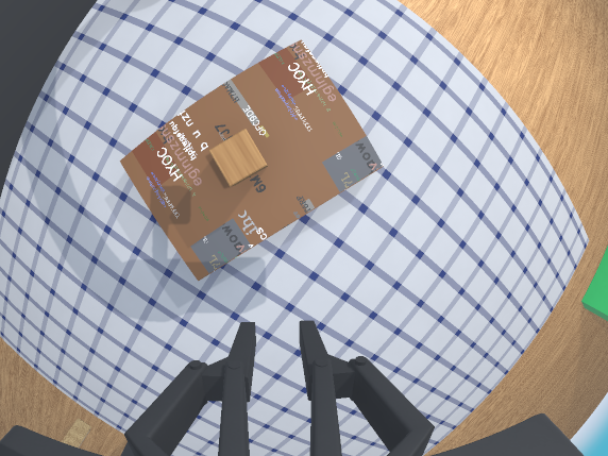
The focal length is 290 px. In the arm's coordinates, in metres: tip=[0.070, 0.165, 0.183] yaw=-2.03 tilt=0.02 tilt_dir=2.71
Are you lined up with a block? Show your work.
Block: pixel (238, 157)
Going straight down, the gripper lands at: (275, 245)
Offset right in the image ≈ -0.029 m
Offset up in the image ≈ 0.095 m
Image right, in the arm's axes = (cos(yaw), sin(yaw)) = (cos(-2.03), sin(-2.03)) = (-0.443, -0.896)
Image up, in the arm's axes = (-sin(yaw), cos(yaw)) = (0.896, -0.443)
Move = offset right * image right + offset up * image up = -0.029 * (-0.443, -0.896) + 0.095 * (0.896, -0.443) = (0.098, -0.016) m
New position = tip + move = (0.070, 0.165) + (0.098, -0.016) = (0.168, 0.149) m
Length of the move = sqrt(0.098^2 + (-0.016)^2) = 0.099 m
Lined up (within 0.02 m)? 0.099 >= 0.02, so no
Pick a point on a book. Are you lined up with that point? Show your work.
Book: pixel (288, 139)
Going straight down, the gripper lands at: (275, 245)
Offset right in the image ≈ 0.017 m
Offset up in the image ≈ 0.113 m
Image right, in the arm's axes = (cos(yaw), sin(yaw)) = (cos(-2.03), sin(-2.03)) = (-0.443, -0.896)
Image up, in the arm's axes = (-sin(yaw), cos(yaw)) = (0.896, -0.443)
Move = offset right * image right + offset up * image up = 0.017 * (-0.443, -0.896) + 0.113 * (0.896, -0.443) = (0.094, -0.065) m
New position = tip + move = (0.070, 0.165) + (0.094, -0.065) = (0.164, 0.100) m
Length of the move = sqrt(0.094^2 + (-0.065)^2) = 0.114 m
Lined up (within 0.02 m)? 0.114 >= 0.02, so no
